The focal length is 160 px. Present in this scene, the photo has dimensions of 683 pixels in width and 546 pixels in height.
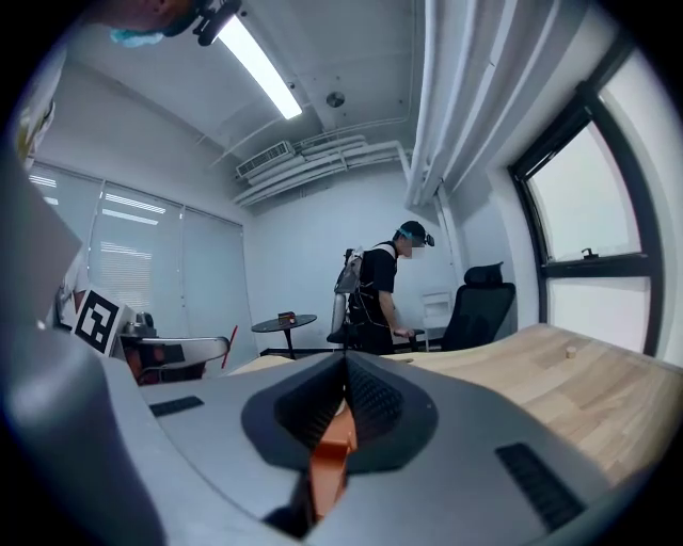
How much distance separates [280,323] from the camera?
1.698 meters

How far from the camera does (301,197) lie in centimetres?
251.9

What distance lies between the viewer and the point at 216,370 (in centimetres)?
157.2

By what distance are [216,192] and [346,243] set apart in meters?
2.207

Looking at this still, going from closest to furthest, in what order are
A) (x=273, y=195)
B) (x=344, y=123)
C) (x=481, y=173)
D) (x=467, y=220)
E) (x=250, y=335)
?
(x=481, y=173) < (x=467, y=220) < (x=344, y=123) < (x=250, y=335) < (x=273, y=195)

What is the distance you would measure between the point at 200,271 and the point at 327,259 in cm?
176.3

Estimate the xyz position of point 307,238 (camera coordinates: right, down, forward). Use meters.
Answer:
(-0.548, -0.523, 2.405)

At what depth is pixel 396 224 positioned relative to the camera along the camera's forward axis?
6.963ft

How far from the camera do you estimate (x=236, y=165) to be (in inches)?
91.01

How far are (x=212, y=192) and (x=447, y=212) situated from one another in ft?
10.504

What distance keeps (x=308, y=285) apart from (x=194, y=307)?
1570 mm

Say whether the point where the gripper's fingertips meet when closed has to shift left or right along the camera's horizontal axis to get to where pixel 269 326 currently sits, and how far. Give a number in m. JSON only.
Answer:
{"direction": "left", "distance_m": 0.807}

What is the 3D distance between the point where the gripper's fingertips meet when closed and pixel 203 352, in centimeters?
16.8

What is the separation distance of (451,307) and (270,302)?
8.598ft

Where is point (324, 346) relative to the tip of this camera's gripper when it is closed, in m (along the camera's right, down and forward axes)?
(-0.273, 1.053, 2.173)

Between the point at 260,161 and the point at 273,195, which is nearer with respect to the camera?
the point at 260,161

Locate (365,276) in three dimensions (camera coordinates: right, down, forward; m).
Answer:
(0.166, 0.033, 1.211)

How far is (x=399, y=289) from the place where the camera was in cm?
205.5

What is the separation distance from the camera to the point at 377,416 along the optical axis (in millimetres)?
66

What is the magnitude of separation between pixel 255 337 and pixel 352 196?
2762 millimetres

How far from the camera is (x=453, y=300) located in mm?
1784

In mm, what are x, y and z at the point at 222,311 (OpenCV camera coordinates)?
(-1709, 559, 1928)

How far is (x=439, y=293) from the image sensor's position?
189.4 cm

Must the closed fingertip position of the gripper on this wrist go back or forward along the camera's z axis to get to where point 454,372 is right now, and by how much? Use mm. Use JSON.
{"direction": "forward", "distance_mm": 285}

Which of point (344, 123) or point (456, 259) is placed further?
point (344, 123)

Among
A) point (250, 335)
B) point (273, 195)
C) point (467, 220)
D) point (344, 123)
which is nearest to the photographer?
point (467, 220)

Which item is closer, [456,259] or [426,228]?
[456,259]
